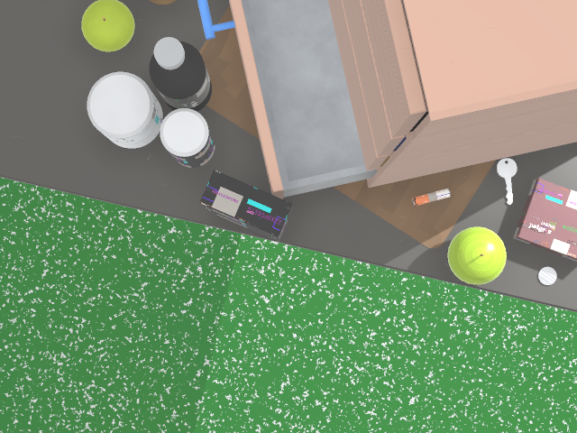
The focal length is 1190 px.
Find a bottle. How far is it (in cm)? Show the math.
Location: (180, 75)
Opposite edges: (156, 87), (204, 63)
Size in the image = √((204 − 156)² + (87 − 63)²) = 54 px
Real size ≈ 5.7 cm
Distance = focal length × real size / size in the image = 1190 × 5.7 / 54 = 125.6 cm
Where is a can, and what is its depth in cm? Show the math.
Location: (124, 110)
Opposite edges: (102, 133), (148, 87)
Size in the image = √((148 − 102)² + (133 − 87)²) = 65 px
Real size ≈ 7.1 cm
Distance = focal length × real size / size in the image = 1190 × 7.1 / 65 = 130.0 cm
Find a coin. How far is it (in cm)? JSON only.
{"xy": [547, 275], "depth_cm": 141.3}
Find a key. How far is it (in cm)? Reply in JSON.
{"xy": [507, 174], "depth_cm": 141.8}
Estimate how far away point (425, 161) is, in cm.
120.3
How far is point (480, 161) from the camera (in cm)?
140.0
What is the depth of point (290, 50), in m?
1.419
